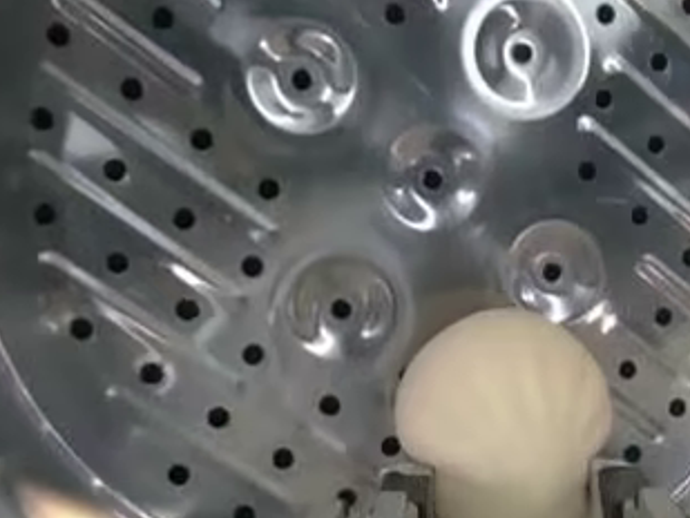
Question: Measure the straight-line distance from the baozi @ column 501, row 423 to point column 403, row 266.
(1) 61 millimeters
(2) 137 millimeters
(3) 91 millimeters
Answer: (1) 61 millimeters

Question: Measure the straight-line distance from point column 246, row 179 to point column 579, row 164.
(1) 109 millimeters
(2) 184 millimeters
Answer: (1) 109 millimeters

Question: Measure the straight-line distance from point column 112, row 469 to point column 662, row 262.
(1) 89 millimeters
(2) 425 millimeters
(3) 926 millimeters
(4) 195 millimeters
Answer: (4) 195 millimeters

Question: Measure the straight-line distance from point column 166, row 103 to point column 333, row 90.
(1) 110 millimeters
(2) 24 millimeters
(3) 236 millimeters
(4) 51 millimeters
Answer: (4) 51 millimeters

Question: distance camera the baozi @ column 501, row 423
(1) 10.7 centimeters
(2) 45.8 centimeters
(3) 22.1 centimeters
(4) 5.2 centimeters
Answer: (3) 22.1 centimeters

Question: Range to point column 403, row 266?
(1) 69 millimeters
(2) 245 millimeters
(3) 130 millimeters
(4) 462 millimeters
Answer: (2) 245 millimeters

